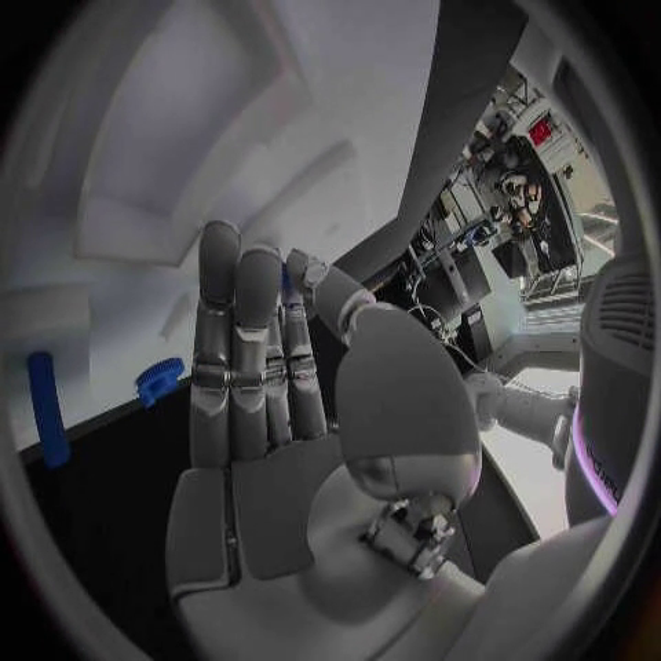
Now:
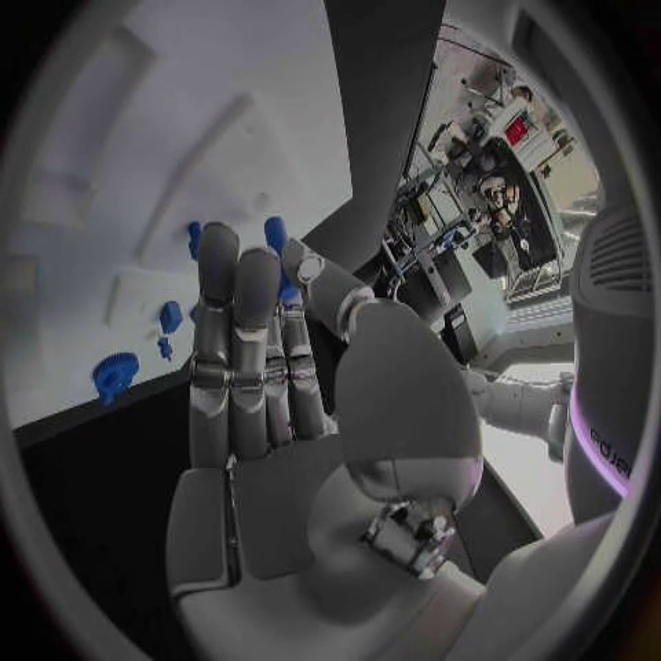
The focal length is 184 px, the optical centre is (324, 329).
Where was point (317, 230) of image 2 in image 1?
[360, 245]
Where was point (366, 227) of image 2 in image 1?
[401, 236]
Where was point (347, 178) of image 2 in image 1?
[398, 204]
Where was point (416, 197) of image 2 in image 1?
[439, 194]
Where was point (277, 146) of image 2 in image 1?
[357, 188]
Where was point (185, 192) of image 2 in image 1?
[274, 227]
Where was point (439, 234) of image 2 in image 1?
[461, 233]
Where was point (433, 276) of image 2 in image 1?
[453, 274]
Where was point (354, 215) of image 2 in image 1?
[394, 229]
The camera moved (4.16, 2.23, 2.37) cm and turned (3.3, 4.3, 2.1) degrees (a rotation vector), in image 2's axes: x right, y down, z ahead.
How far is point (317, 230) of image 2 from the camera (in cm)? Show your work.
Same point in image 1: (360, 245)
Lens distortion: too large to triangulate
Estimated depth ~ 23.4 cm
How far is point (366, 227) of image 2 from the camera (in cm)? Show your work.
Same point in image 1: (401, 236)
Lens distortion: too large to triangulate
Estimated depth ~ 33.4 cm
